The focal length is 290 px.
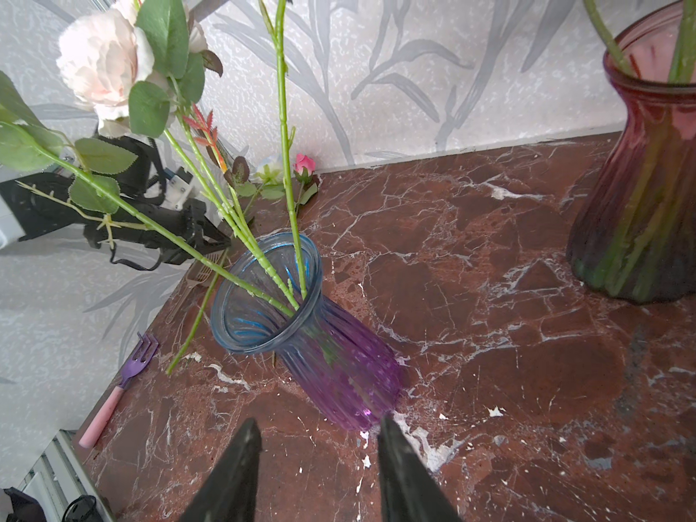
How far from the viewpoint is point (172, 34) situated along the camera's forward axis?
0.632ft

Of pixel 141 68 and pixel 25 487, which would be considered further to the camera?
pixel 25 487

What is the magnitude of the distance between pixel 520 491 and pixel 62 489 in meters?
0.72

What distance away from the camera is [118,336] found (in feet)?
2.14

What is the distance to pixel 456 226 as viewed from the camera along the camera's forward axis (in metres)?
0.47

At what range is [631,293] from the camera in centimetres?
31.6

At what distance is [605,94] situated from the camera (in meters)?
0.46

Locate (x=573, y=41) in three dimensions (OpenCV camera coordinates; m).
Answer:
(0.295, -0.273, 0.432)

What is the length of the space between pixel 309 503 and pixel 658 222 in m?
0.41

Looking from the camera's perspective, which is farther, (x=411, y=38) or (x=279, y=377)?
(x=411, y=38)

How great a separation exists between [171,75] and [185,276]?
0.61m

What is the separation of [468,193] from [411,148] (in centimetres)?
18.8

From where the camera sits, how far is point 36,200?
277 millimetres

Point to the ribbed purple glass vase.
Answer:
[342, 362]

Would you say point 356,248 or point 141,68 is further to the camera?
point 356,248

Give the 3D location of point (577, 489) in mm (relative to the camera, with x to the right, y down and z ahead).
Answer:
(187, 176, 265)

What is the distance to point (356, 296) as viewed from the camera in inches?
18.34

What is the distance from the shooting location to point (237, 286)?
0.810 feet
